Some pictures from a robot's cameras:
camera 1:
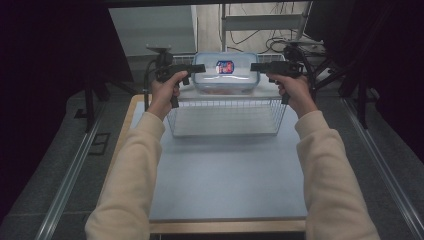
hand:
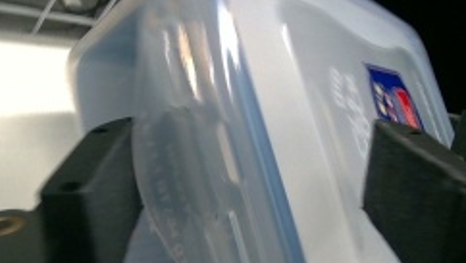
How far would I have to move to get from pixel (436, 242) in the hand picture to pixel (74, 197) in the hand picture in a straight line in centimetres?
roughly 7cm
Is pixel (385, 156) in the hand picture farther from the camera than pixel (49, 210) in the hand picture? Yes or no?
yes
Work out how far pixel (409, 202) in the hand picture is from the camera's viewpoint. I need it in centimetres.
roughly 9cm
